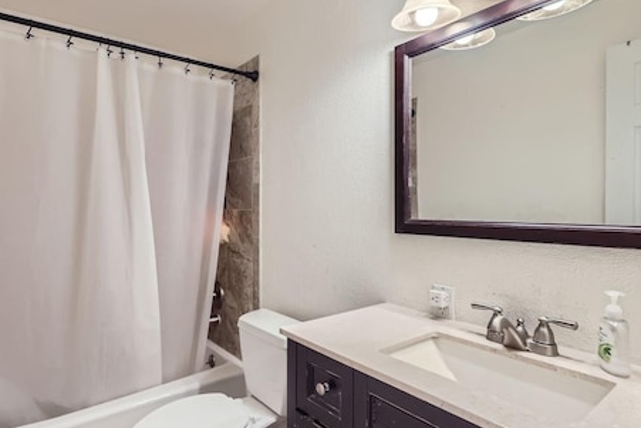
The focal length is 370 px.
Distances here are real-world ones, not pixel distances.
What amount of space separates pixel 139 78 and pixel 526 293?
1.78m

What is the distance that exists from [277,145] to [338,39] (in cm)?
58

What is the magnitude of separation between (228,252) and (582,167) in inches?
68.6

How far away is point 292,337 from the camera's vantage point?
1.08 m

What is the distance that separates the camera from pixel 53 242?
1.48 metres

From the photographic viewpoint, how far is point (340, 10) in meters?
1.57

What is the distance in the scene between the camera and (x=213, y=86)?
1.97 metres

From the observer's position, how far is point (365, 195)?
150 cm

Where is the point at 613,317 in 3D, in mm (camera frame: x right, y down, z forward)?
(625, 224, 915)

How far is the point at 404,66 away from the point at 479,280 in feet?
2.45

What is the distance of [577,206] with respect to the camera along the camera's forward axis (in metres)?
1.02

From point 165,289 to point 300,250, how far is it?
74 cm

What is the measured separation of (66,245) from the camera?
1.51 meters

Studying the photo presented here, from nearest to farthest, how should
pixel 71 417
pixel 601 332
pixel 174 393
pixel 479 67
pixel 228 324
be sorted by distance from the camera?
pixel 601 332 < pixel 479 67 < pixel 71 417 < pixel 174 393 < pixel 228 324

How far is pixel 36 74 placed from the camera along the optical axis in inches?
55.9

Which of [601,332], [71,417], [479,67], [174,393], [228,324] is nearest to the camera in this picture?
[601,332]

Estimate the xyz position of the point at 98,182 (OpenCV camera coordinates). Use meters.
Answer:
(-1.00, -0.14, 1.55)

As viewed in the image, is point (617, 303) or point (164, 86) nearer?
point (617, 303)

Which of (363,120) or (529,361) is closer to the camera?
(529,361)

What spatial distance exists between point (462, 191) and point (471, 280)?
0.28m

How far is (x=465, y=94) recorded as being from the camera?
125cm

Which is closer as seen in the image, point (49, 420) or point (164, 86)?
point (49, 420)

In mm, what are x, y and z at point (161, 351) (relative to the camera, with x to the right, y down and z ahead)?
(-809, 695, 1806)
